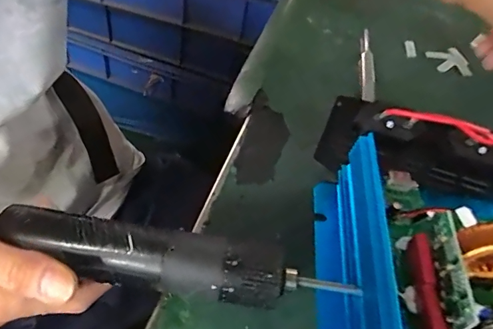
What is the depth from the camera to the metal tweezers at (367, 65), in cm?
37.1
